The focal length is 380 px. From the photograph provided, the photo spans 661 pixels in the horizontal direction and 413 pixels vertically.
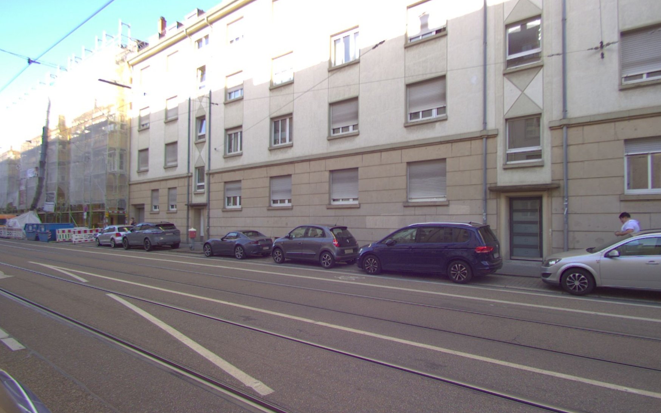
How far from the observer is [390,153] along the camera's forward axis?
16220mm

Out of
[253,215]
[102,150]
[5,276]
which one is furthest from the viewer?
[102,150]

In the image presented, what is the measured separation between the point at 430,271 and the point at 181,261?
10.1 meters

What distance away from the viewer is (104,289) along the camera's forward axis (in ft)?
27.2

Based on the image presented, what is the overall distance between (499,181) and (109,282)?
41.3ft

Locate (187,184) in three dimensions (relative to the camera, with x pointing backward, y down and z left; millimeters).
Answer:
(-25848, -1443, 9833)

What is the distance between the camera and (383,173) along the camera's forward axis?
16.4m

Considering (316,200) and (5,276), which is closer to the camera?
(5,276)

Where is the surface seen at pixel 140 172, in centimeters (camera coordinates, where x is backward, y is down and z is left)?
(-2986, -258, 1506)

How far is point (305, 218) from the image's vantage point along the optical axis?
19063 mm

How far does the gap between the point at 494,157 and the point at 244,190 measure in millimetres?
13807

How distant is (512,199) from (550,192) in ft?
4.49

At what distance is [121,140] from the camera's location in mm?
31376

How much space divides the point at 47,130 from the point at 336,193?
36.1 metres

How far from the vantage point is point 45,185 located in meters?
38.5

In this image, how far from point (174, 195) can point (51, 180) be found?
19.6 metres

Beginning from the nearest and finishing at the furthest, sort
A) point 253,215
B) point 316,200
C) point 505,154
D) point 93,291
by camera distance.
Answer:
point 93,291 → point 505,154 → point 316,200 → point 253,215

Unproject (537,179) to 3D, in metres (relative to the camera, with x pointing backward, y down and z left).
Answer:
(-12.82, -0.88, -6.98)

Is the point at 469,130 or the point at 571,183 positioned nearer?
the point at 571,183

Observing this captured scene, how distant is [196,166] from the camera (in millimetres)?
25298

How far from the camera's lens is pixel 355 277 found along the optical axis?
11.1 m

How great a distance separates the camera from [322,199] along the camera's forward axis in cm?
1839

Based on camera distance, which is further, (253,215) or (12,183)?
(12,183)
